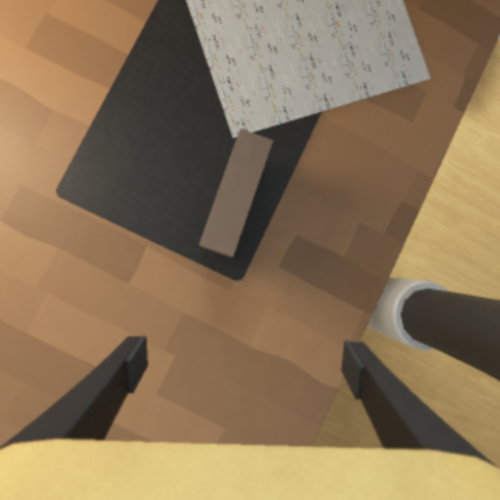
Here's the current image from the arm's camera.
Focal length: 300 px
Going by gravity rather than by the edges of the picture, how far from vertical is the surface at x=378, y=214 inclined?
90°
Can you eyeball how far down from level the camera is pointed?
84°
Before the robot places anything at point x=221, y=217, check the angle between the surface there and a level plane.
0°
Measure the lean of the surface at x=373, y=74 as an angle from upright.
90°
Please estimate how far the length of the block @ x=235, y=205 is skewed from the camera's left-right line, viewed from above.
71°
